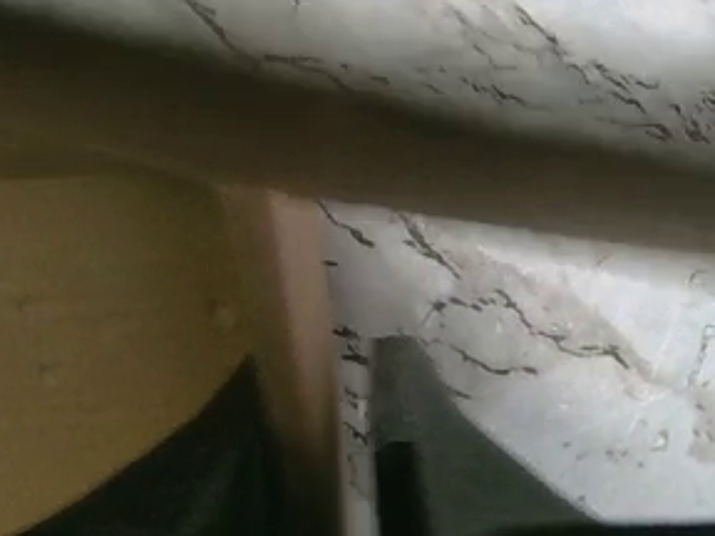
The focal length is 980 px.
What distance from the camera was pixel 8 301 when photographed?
0.17m

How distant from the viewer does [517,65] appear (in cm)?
17.5

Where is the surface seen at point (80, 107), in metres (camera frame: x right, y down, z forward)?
(-0.049, -0.029, 0.174)

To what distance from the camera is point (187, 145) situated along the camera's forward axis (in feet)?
0.57

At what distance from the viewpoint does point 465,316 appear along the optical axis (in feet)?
0.59

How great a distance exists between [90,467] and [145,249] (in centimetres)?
4.0

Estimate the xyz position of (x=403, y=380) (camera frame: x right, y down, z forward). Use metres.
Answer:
(0.006, 0.014, 0.120)

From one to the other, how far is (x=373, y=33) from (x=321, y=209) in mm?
33

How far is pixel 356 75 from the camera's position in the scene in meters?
0.17

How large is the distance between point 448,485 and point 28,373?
0.11m

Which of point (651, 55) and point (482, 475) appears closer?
point (482, 475)

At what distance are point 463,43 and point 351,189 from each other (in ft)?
0.11

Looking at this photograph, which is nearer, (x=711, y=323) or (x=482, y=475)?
(x=482, y=475)

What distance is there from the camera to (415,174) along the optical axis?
0.578 ft

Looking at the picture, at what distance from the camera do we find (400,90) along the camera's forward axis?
0.17m

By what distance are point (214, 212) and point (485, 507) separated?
0.10 m

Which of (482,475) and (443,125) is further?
(443,125)

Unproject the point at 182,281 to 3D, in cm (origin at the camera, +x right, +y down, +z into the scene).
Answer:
(-3.1, 0.2, 17.4)

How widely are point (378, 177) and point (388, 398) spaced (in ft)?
0.23

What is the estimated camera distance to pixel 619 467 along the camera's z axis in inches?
7.14

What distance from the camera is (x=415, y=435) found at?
0.329 feet
